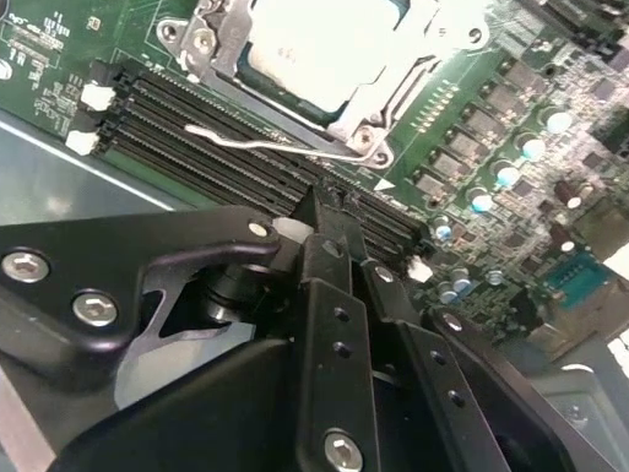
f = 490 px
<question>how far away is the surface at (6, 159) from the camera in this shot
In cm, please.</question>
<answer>18.4 centimetres.</answer>
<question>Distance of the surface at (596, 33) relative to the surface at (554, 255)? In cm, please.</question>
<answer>Straight line: 9.9 centimetres.</answer>
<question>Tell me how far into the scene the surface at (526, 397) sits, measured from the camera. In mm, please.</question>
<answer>Somewhere near 101 millimetres.</answer>
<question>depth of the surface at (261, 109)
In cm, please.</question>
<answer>Roughly 18.9 centimetres.</answer>
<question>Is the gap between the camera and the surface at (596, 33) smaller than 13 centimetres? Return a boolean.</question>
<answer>False</answer>
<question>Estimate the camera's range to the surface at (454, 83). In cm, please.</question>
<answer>Roughly 18.4 centimetres.</answer>
